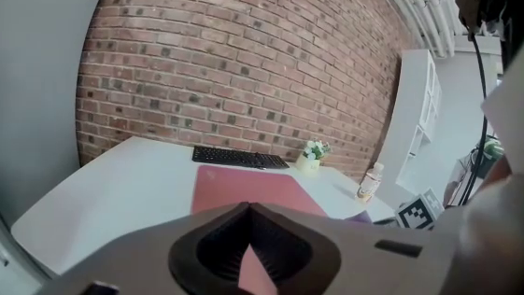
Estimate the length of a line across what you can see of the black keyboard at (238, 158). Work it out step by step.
Physical size ~ 43.5 cm
Edges: (193, 153), (287, 164)
Size in pixels = sqrt((287 - 193)**2 + (164 - 153)**2) = 95 px
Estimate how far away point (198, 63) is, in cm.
55.4
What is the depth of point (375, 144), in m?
1.043
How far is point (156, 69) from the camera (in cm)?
51.5
